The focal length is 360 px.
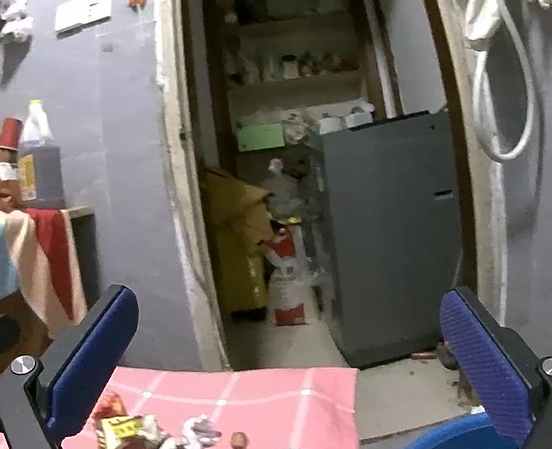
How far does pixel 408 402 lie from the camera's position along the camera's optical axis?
3.280 feet

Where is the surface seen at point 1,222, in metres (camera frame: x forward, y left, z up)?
(0.468, 0.448, -0.012)

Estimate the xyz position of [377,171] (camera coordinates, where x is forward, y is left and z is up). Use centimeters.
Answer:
(111.5, -32.3, 16.4)

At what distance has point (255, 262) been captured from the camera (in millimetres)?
1750

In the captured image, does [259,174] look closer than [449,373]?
No

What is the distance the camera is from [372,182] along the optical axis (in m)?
1.119

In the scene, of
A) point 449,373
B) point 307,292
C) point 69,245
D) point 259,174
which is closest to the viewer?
point 69,245

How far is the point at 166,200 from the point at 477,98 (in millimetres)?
694

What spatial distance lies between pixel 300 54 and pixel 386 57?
509mm

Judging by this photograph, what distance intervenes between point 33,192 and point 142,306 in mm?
370

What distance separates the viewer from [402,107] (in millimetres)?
1721

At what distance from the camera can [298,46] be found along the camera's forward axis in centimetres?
194.4

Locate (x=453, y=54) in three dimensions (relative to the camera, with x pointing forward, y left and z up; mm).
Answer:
(747, -440, 409)

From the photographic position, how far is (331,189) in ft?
3.664

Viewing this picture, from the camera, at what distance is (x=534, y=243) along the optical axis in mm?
746

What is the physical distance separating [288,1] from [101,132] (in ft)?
5.507

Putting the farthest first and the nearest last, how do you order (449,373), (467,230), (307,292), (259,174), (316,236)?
(259,174), (307,292), (316,236), (449,373), (467,230)

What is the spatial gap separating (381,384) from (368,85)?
153.8 cm

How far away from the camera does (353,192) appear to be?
112.0cm

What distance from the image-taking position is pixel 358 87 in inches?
76.81

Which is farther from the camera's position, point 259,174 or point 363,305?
point 259,174

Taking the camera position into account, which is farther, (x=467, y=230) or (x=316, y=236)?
(x=316, y=236)

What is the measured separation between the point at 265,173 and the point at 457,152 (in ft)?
3.750
